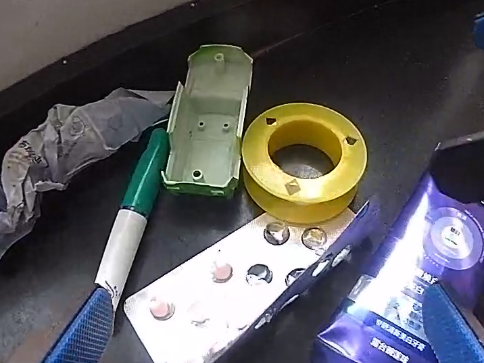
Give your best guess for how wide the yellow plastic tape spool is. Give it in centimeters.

5.5 centimetres.

